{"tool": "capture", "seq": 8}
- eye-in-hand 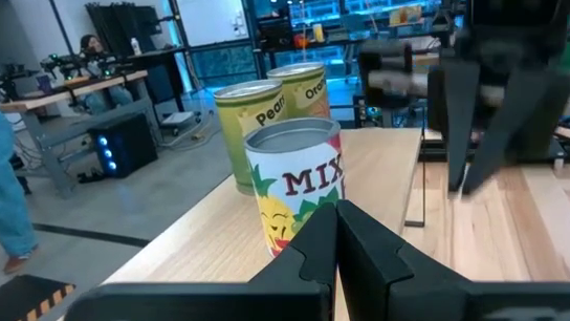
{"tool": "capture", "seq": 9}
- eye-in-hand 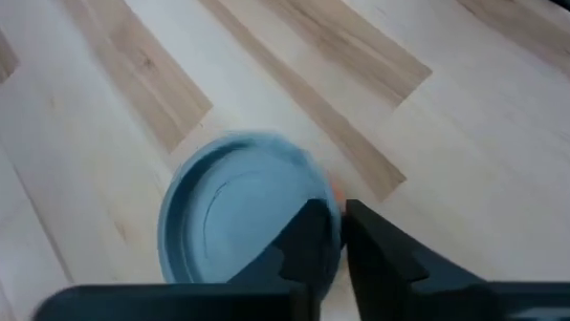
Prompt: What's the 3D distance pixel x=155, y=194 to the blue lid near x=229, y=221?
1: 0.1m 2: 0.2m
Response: 1

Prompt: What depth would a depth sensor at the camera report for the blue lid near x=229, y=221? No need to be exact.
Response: 0.1m.

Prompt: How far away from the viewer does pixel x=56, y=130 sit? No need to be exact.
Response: 0.2m.

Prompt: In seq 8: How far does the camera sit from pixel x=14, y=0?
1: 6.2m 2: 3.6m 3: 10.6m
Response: 2

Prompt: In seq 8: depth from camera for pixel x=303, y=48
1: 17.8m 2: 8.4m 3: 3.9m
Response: 3

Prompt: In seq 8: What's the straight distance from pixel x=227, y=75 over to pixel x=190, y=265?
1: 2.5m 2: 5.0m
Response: 2

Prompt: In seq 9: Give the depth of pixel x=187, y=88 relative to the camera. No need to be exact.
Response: 0.2m.

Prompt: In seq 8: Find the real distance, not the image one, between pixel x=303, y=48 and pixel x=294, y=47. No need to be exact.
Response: 0.1m.

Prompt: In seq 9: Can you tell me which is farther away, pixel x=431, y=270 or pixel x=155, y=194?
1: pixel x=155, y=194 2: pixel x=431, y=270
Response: 1

